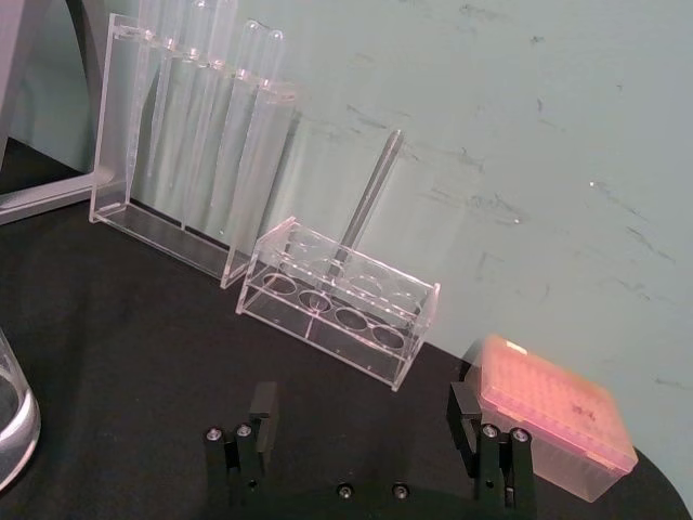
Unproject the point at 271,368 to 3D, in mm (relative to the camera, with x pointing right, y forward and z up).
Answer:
(-56, 329, -84)

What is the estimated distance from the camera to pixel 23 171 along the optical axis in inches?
17.53

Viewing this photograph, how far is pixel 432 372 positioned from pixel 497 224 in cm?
14.7

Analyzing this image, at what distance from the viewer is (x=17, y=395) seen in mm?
213

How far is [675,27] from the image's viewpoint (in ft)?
0.95

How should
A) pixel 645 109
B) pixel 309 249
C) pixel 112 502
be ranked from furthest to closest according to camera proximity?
pixel 309 249
pixel 645 109
pixel 112 502

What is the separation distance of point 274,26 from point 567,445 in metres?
0.41

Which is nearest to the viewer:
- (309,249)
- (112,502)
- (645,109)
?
(112,502)

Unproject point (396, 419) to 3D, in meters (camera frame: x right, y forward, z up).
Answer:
(0.041, 0.333, -0.125)

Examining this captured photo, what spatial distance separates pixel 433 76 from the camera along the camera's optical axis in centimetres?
34.5

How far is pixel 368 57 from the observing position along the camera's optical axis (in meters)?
0.35

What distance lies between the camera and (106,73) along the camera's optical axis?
1.144ft

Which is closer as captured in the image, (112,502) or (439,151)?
(112,502)

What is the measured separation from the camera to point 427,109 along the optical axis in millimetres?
356

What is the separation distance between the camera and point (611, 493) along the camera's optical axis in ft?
1.14

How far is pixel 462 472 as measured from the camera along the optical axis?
1.042ft

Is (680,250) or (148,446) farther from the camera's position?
(680,250)

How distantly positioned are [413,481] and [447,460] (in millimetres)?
40

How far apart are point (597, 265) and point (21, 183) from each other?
21.67 inches

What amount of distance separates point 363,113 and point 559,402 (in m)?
0.29

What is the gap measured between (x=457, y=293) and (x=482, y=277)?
0.092 ft

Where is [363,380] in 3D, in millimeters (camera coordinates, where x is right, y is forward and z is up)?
(16, 352, -99)

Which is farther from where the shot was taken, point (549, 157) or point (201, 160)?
point (201, 160)
